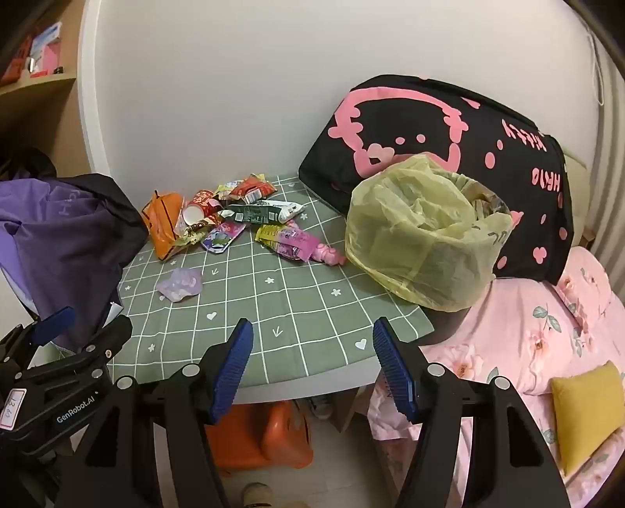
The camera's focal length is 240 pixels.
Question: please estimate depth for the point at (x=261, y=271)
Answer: Maybe 39.6 cm.

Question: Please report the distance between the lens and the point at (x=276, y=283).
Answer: 37.4 cm or so.

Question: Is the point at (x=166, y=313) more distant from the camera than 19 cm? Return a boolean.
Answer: True

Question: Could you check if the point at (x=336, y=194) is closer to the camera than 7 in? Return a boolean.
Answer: False

